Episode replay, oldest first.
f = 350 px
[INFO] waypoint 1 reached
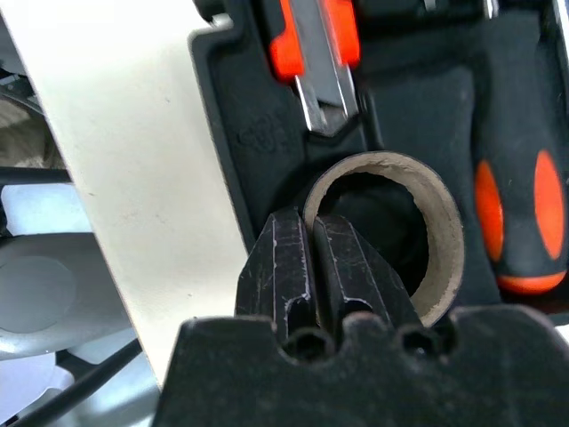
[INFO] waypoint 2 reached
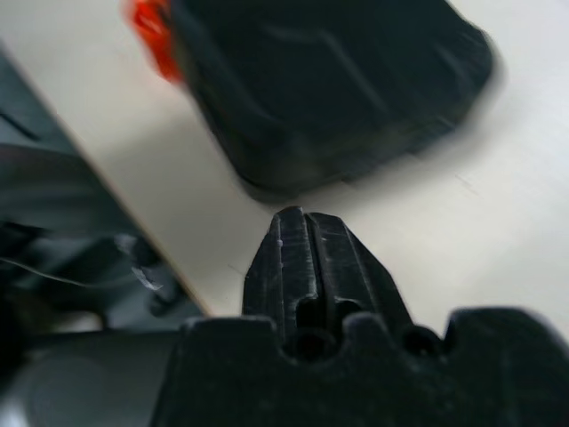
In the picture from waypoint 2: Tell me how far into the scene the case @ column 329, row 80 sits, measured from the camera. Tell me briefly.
It's 0.171 m away.
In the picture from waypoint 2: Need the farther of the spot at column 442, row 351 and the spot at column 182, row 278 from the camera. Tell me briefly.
The spot at column 182, row 278, I'd say.
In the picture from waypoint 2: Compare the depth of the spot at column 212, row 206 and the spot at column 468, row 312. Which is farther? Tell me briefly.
The spot at column 212, row 206, it's more distant.
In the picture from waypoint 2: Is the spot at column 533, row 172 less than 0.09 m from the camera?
no
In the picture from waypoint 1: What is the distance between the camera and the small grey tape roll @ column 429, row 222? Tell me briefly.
Around 0.127 m.
